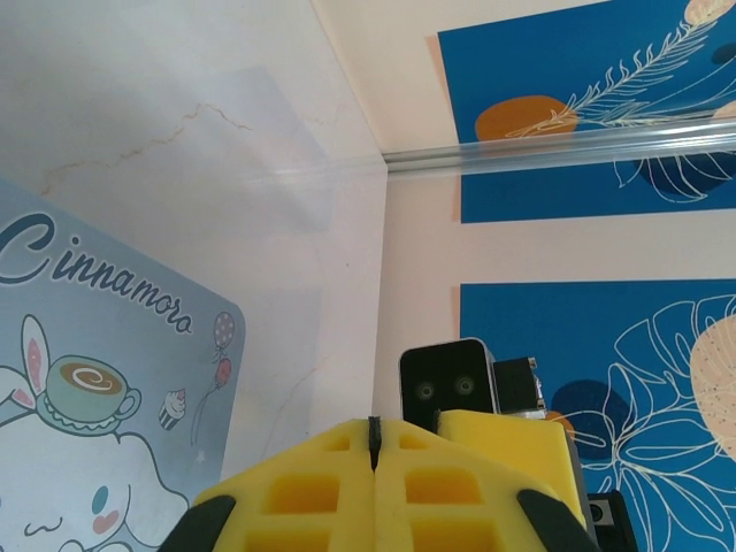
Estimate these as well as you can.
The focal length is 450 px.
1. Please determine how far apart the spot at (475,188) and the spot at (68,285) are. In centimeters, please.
75.5 centimeters
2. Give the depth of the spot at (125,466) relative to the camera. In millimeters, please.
156 millimeters
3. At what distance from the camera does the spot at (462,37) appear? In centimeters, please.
58.8 centimeters
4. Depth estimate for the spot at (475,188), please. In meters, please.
0.817 meters
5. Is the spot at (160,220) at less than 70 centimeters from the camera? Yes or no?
yes
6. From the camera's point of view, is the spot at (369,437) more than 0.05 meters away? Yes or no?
yes
